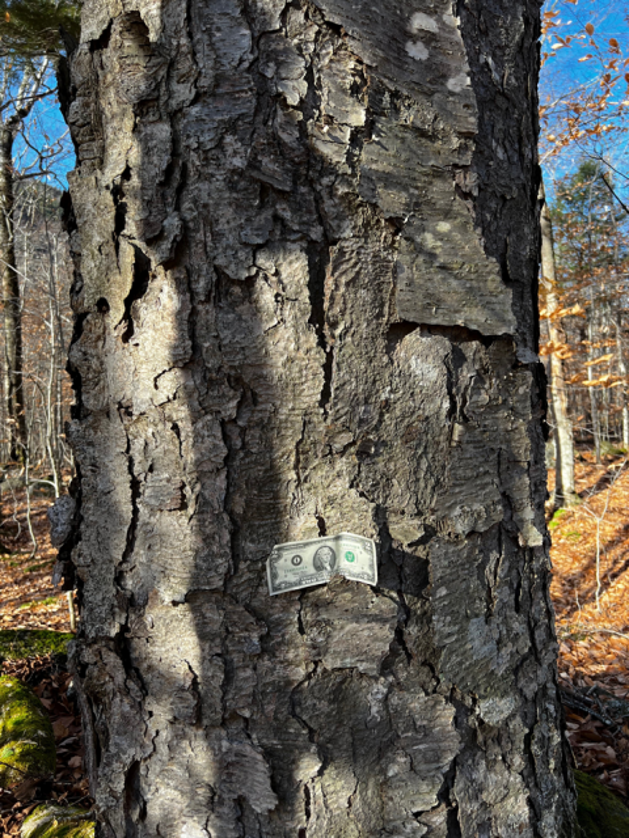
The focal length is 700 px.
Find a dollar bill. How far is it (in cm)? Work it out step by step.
Location: (321, 562)
Edges: (267, 570), (375, 554)
Size in the image = sqrt((375 - 267)**2 + (570 - 554)**2) = 109 px
Physical size ~ 15.2 cm
Depth = focal length * physical size / size in the image = 700 * 15.2 / 109 = 97.6 cm
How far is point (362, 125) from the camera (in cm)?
96.6
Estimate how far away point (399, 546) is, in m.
1.001
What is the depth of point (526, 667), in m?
1.106
